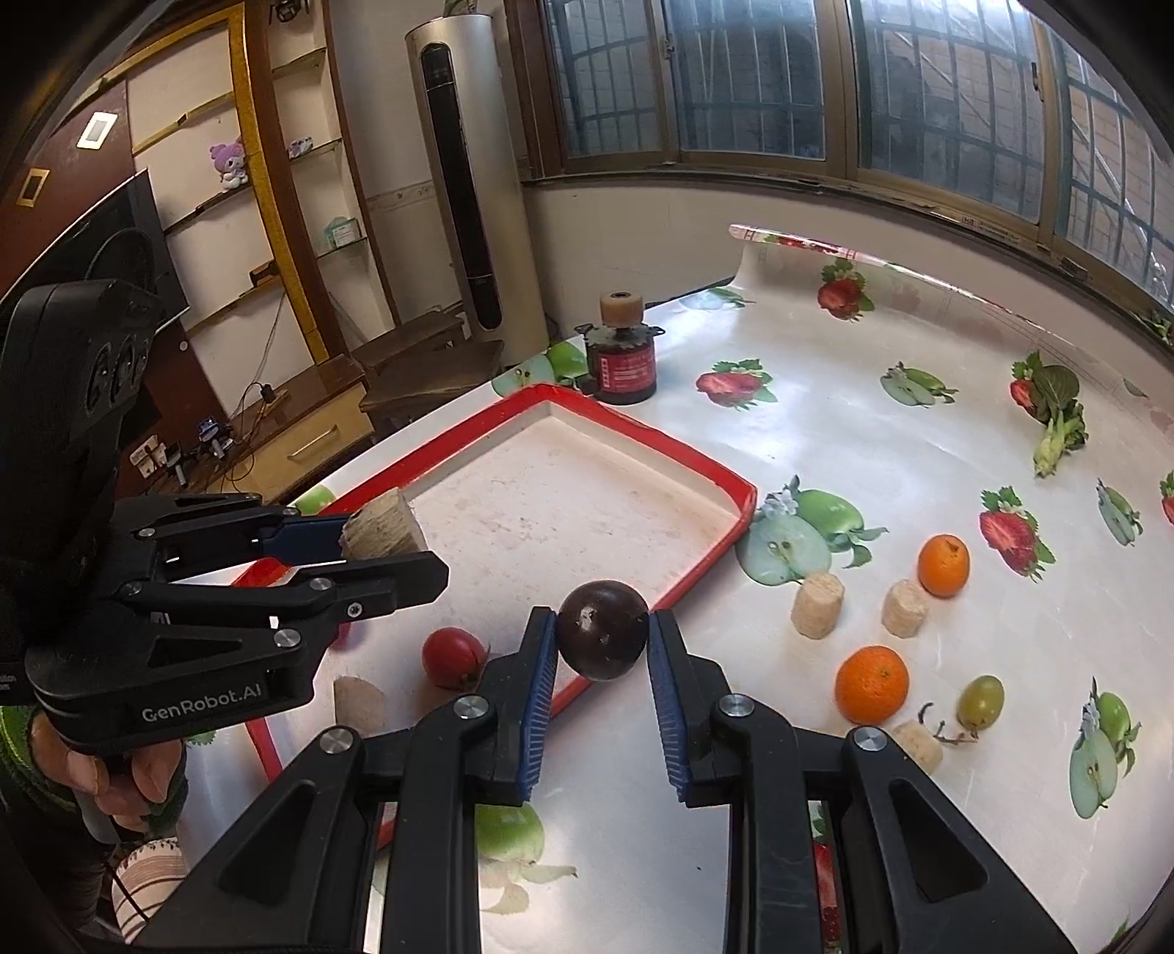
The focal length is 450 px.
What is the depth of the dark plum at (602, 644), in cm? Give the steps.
Physical size: about 2.7 cm
Opposite edges: (602, 580), (602, 681)
Apparent size = 681 - 580 = 101 px
Distance = focal length * physical size / apparent size = 450 * 2.7 / 101 = 12.0 cm
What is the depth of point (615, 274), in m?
1.72
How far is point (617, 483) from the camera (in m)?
0.30
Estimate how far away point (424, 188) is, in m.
1.64
